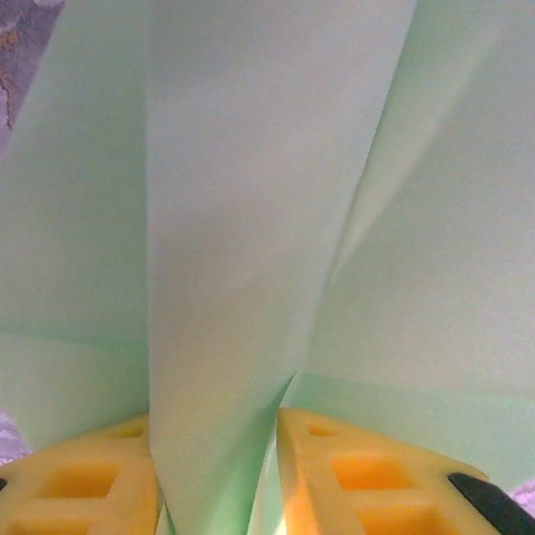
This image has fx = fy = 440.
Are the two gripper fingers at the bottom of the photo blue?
No, the gripper fingers are yellow-orange.
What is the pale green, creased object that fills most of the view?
It appears to be a folded sheet of paper or a similar thin material.
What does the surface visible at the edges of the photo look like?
A mottled, purplish surface
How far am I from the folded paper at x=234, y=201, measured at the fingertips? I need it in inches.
Around 1.9in
